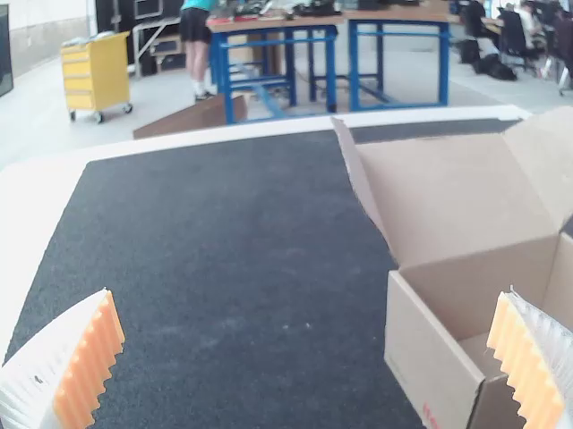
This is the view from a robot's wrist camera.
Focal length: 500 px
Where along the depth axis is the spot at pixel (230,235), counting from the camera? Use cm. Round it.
60cm
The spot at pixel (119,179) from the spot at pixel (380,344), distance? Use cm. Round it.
58cm
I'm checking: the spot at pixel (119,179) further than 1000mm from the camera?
no
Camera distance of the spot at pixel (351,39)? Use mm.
2968mm
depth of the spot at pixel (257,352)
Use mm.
405mm
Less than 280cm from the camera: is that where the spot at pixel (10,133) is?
no
